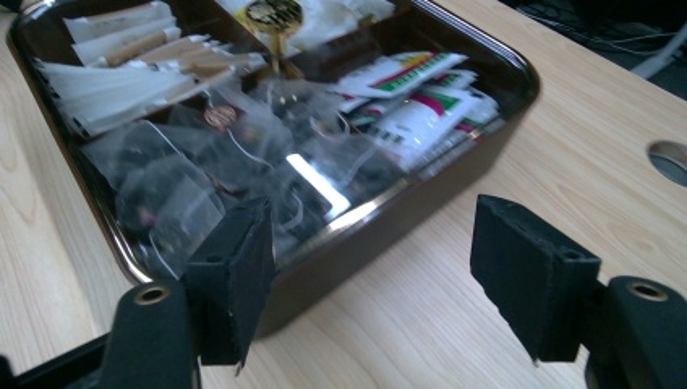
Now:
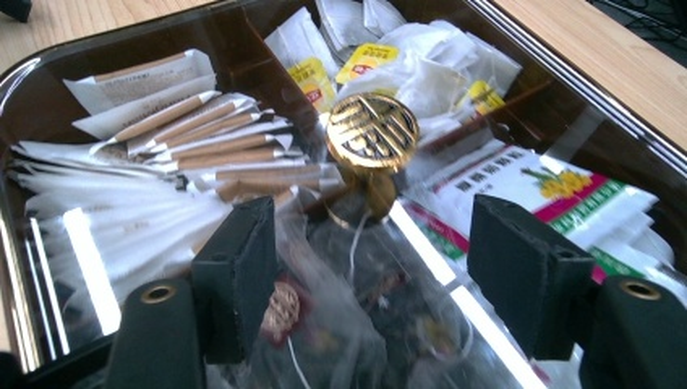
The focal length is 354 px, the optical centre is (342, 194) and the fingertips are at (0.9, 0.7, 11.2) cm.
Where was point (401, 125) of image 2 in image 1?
[291, 9]
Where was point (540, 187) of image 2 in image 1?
[401, 63]
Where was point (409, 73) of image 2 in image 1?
[311, 8]
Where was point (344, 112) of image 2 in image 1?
[255, 5]
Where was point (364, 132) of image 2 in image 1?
[268, 14]
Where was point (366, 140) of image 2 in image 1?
[270, 17]
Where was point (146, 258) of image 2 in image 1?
[132, 104]
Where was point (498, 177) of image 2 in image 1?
[377, 67]
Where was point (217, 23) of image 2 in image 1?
out of view
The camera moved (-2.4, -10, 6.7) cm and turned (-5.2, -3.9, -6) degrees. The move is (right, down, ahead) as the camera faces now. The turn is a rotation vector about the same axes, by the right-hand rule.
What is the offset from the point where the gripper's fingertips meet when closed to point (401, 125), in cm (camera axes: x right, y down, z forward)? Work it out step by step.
Match in image 1: (291, 9)
Lens distortion: small
Without the rotation = (291, 9) rotated by (5.2, 3.9, 6) degrees = (336, -36)
Parallax in y = -36 - 125 = -161 px
Pixels from centre = -36 - 194 = -230 px
Depth = (focal length * move down - pixels from centre * move ahead) / parallax = (354 * (-10) - (-230) * 6.7) / (-161) = (-3540 - (-1541)) / (-161) = -1999 / (-161) = 12.4 cm
Right of the camera = (x - centre x) * depth / focal length = (401 - 342) * 12.4 / 354 = 2.1 cm
Down from the camera = (y - centre y) * depth / focal length = (125 - 194) * 12.4 / 354 = -2.4 cm
From the fingertips = (right, down, depth) - fingertips = (2.1, -2.4, 12.4) - (0.9, 0.7, 11.2) = (1.2, -3.1, 1.2) cm
If I closed now, would that point be between the fingertips? no
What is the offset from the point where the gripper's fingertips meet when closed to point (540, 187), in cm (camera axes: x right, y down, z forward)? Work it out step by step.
Match in image 1: (401, 63)
Lens distortion: small
Without the rotation = (401, 63) rotated by (5.2, 3.9, 6) degrees = (445, 31)
Parallax in y = 31 - 187 = -156 px
Pixels from centre = 31 - 194 = -163 px
Depth = (focal length * move down - pixels from centre * move ahead) / parallax = (354 * (-10) - (-163) * 6.7) / (-156) = (-3540 - (-1092.1)) / (-156) = -2447.9 / (-156) = 15.7 cm
Right of the camera = (x - centre x) * depth / focal length = (540 - 342) * 15.7 / 354 = 8.8 cm
Down from the camera = (y - centre y) * depth / focal length = (187 - 194) * 15.7 / 354 = -0.3 cm
From the fingertips = (right, down, depth) - fingertips = (8.8, -0.3, 15.7) - (0.9, 0.7, 11.2) = (7.9, -1.0, 4.5) cm
If I closed now, would that point be between the fingertips? no
